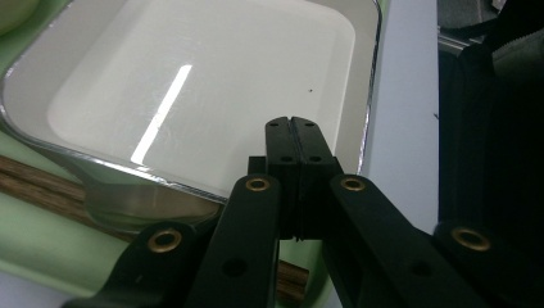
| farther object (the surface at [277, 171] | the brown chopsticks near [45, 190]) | the brown chopsticks near [45, 190] |
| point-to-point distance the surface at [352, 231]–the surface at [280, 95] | 10 centimetres |
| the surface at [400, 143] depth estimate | 15 centimetres |
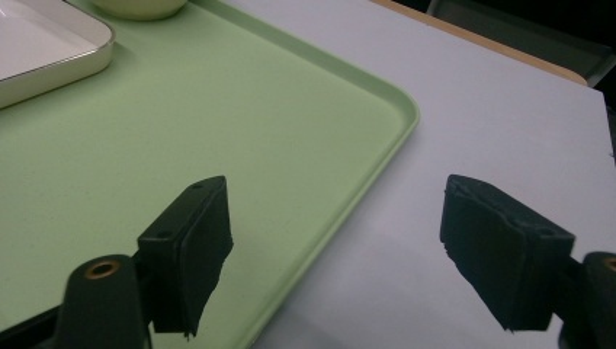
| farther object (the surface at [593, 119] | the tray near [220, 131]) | the surface at [593, 119] |
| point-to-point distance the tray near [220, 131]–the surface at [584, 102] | 36 centimetres |
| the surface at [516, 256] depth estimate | 7 centimetres |
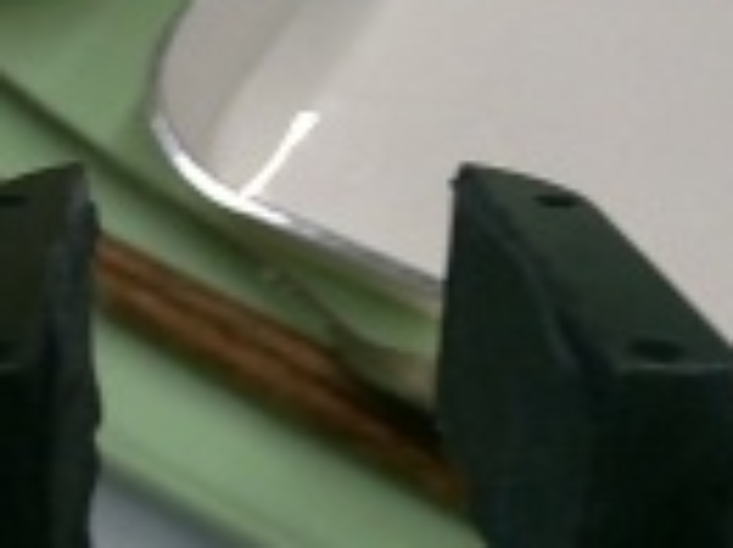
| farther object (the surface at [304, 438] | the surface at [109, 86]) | the surface at [109, 86] |
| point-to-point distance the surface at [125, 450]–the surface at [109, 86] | 8 centimetres |
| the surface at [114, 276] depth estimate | 19 centimetres |
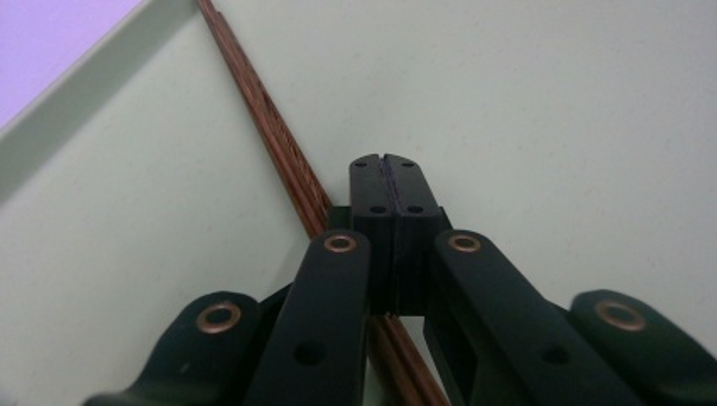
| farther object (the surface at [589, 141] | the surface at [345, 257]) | the surface at [589, 141] |
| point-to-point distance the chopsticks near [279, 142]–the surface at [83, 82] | 7 centimetres |
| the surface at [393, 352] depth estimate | 9 centimetres |
